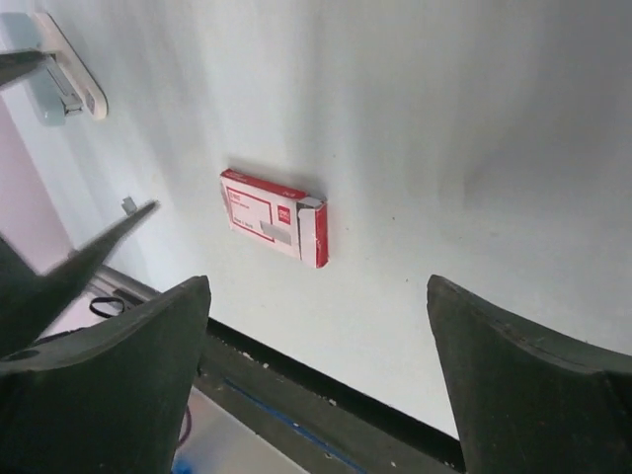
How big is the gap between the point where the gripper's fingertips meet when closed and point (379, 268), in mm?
64

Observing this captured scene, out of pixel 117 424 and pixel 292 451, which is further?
pixel 292 451

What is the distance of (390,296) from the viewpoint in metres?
0.21

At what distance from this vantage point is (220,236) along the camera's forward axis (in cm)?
30.8

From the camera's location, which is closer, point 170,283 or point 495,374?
point 495,374

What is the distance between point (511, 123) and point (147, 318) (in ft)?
0.43

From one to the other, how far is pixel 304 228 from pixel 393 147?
7.2cm

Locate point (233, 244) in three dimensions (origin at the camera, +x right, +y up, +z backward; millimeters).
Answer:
(-67, -4, -299)

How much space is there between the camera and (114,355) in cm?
8.1

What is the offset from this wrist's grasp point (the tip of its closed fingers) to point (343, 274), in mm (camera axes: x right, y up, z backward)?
(14, -3, -77)

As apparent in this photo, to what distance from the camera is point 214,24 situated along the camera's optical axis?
0.21 m

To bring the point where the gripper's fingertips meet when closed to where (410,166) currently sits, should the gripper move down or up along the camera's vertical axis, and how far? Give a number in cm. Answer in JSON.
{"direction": "up", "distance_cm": 4.9}

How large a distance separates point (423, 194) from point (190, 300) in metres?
0.10

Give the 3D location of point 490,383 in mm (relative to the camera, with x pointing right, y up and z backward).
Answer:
(42, -36, -95)

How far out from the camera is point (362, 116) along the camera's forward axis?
17.3cm

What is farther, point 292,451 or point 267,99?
point 292,451

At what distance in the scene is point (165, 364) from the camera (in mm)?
108

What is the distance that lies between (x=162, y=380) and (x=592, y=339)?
0.497ft

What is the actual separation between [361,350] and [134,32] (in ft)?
0.88

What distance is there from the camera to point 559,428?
67 millimetres

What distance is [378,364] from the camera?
23.9 centimetres

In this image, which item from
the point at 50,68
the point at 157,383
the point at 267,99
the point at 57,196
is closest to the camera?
the point at 157,383

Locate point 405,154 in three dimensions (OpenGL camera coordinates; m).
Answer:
(0.037, 0.037, -0.166)

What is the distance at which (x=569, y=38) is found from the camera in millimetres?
112

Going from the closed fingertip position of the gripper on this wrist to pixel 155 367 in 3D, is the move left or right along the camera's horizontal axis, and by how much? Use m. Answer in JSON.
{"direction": "left", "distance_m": 0.042}

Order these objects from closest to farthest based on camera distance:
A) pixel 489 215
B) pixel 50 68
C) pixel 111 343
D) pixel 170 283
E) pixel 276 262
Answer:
pixel 111 343 < pixel 489 215 < pixel 276 262 < pixel 50 68 < pixel 170 283

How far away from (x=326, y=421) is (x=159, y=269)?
250mm
